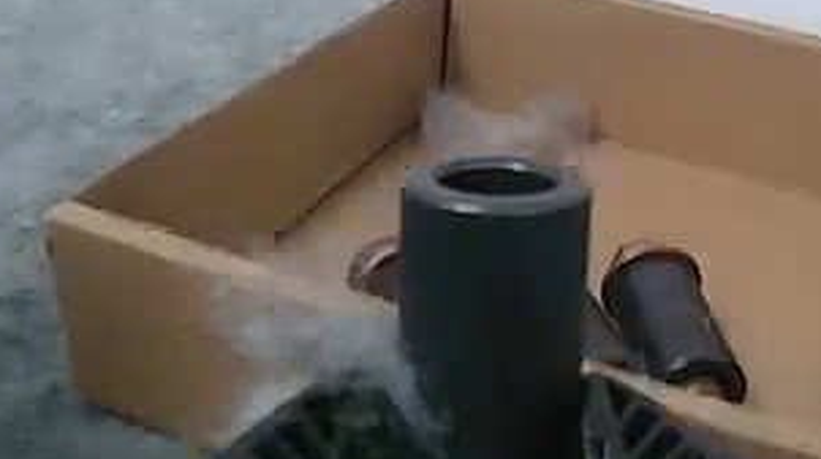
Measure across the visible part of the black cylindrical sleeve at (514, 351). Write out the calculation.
True size: about 1.7 cm
Edge pixels: (402, 347), (583, 355)
Size in the image = sqrt((583 - 402)^2 + (355 - 347)^2) = 181 px
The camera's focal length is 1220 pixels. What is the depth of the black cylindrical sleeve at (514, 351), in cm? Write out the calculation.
Depth = focal length * true size / size in the image = 1220 * 1.7 / 181 = 11.5 cm
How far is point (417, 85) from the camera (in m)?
0.325
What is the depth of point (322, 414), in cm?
11.2
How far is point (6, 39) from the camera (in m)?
0.377
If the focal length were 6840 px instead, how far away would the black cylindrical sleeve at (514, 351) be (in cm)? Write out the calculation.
Depth = focal length * true size / size in the image = 6840 * 1.7 / 181 = 64.2 cm
